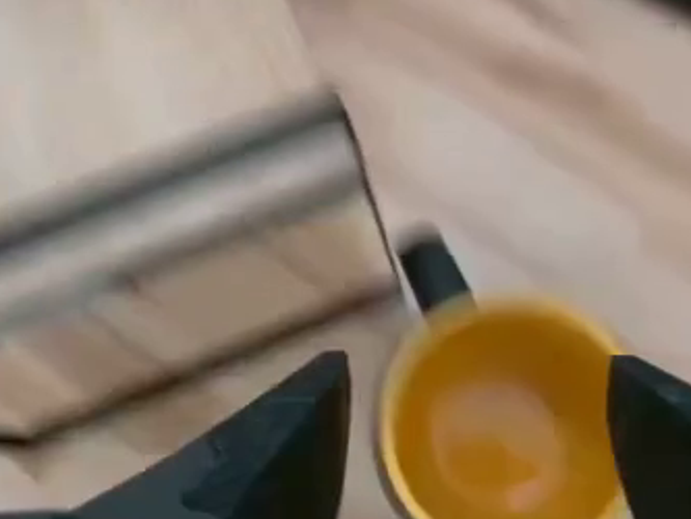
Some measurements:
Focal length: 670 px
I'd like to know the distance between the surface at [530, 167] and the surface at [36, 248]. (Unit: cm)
Just about 22.5 cm.
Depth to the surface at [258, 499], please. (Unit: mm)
Depth: 66 mm.
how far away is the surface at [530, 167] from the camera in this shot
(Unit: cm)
Looks like 32.4 cm.
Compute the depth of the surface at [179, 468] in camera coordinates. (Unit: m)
About 0.070 m from the camera.
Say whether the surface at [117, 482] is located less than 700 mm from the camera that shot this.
Yes
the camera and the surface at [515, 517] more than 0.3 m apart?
No
